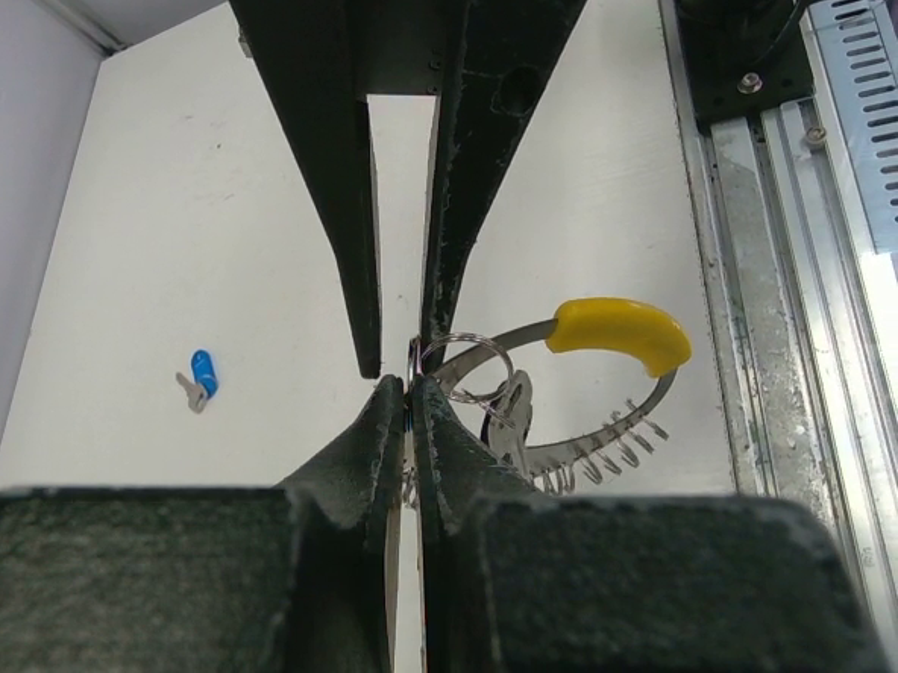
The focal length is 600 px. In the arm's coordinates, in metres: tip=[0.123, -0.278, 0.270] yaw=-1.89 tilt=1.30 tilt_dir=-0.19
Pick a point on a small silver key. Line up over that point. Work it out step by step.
Small silver key: pixel (194, 391)
Going straight down, the gripper lands at: (602, 490)
Offset right in the image: about -0.340 m
Offset up in the image: about 0.097 m
Image right, in the arm's axes = (cos(yaw), sin(yaw)) = (cos(-1.89), sin(-1.89)) = (-0.314, -0.949)
Image up, in the arm's axes = (-sin(yaw), cos(yaw)) = (0.949, -0.314)
Move = offset right * image right + offset up * image up = -0.340 * (-0.314, -0.949) + 0.097 * (0.949, -0.314) = (0.199, 0.292) m
Target = tip + move = (0.123, -0.278) + (0.199, 0.292) = (0.322, 0.014) m
Length of the move = sqrt(0.199^2 + 0.292^2) = 0.353 m
Lined up to begin with (within 0.02 m)? 0.353 >= 0.02, so no
